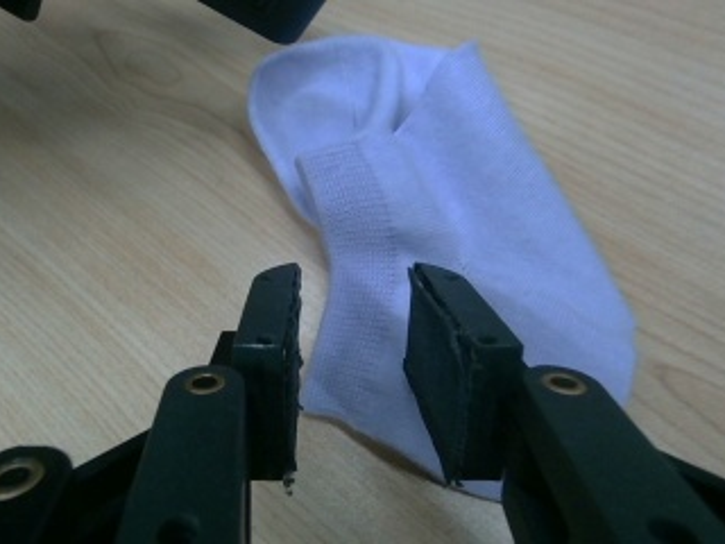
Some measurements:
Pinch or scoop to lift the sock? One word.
Pinch
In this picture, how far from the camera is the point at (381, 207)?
about 12.5 centimeters
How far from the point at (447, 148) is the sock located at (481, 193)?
about 1.7 centimeters
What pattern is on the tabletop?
wood grain
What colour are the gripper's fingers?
The gripper's fingers are black.
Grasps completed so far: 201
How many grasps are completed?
201 grasps
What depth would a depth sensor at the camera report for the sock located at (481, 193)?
about 13.6 centimeters
